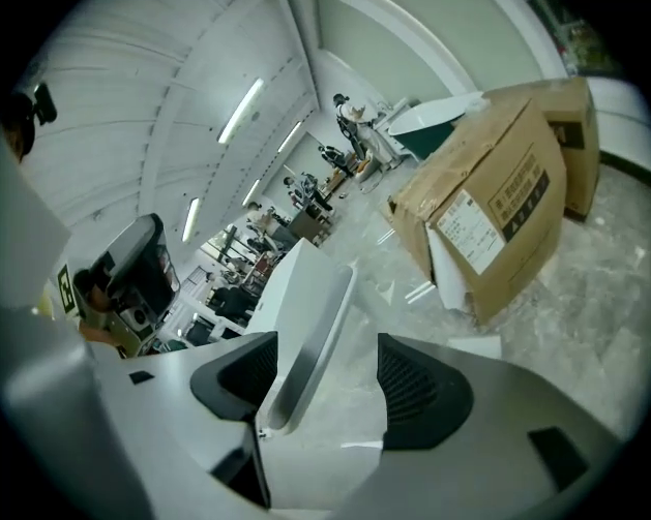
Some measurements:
Q1. Camera-to-spot at pixel x=373, y=240 range? A rough figure will do. Answer in a sentence.
A1. In camera coordinates, the spot at pixel x=373, y=240 has a depth of 6 ft.

Q2. What's the distance from my viewpoint to the spot at pixel x=213, y=161? A rough figure will do. Answer in a sentence.
A2. The spot at pixel x=213, y=161 is at a depth of 8 ft.

Q3. How far from the camera would you say the spot at pixel x=238, y=131 is? A rough figure will do. Answer in a sentence.
A3. In camera coordinates, the spot at pixel x=238, y=131 has a depth of 8 ft.

Q4. What's the 3D distance the spot at pixel x=232, y=169 to the spot at pixel x=357, y=230? A rough figure will do. Answer in a sentence.
A4. The direct distance between the spot at pixel x=232, y=169 and the spot at pixel x=357, y=230 works out to 12 ft.

Q5. Which sits further from the lens, the spot at pixel x=357, y=230 or the spot at pixel x=385, y=230? Answer in a sentence.
A5. In terms of distance to the camera, between the spot at pixel x=385, y=230 and the spot at pixel x=357, y=230 the larger belongs to the spot at pixel x=357, y=230.

Q6. What depth does the camera see the spot at pixel x=183, y=301 at? A rough figure will do. Answer in a sentence.
A6. Along the camera's viewing axis, the spot at pixel x=183, y=301 is 10 ft out.

Q7. So how far away from us is the spot at pixel x=232, y=169 in this picture? A rough figure will do. Answer in a sentence.
A7. Looking through the camera, the spot at pixel x=232, y=169 is about 11 ft away.

